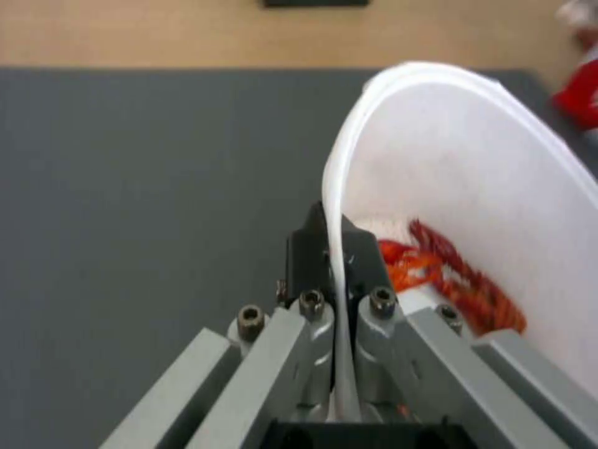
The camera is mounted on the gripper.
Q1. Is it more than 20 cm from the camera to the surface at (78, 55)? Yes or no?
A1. Yes

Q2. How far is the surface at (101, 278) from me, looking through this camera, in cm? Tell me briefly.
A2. The z-distance from the camera to the surface at (101, 278) is 22.2 cm.

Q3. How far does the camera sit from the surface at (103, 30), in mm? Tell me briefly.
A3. The camera is separated from the surface at (103, 30) by 379 mm.

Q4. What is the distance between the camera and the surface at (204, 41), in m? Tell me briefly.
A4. From the lens, the surface at (204, 41) is about 0.406 m away.

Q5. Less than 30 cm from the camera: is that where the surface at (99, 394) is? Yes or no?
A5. Yes

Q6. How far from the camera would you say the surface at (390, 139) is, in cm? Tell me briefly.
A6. Relative to the camera, the surface at (390, 139) sits at a depth of 19.2 cm.

